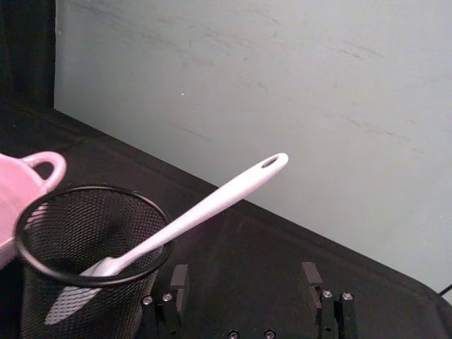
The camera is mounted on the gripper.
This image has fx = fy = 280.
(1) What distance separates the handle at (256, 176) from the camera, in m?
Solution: approx. 0.15 metres
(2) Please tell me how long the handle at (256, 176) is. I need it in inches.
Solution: approx. 5 inches
